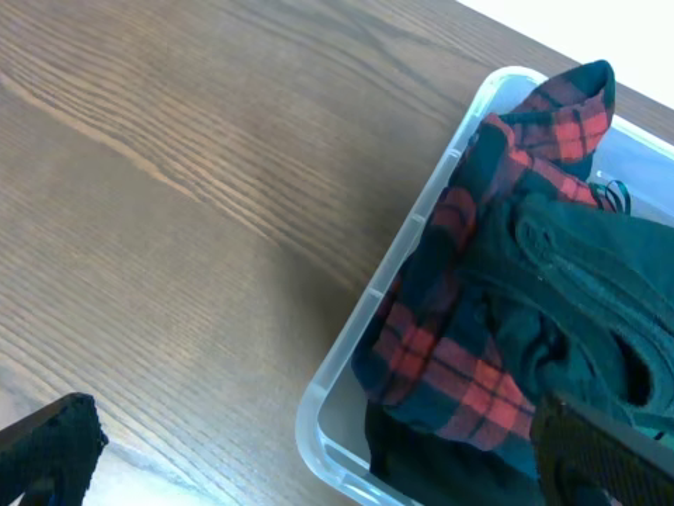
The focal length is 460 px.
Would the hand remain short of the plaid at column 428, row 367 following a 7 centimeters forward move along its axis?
yes

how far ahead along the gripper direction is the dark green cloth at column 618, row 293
11.2 centimeters

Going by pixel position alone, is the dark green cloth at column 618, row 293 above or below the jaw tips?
above

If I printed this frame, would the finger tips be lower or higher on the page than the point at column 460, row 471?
higher

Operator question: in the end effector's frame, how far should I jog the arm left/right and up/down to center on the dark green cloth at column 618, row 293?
14.7 centimeters right / 3.7 centimeters down

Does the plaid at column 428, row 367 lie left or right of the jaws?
right

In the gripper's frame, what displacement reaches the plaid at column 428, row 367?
6.5 centimeters right / 8.6 centimeters down / 11.8 centimeters forward

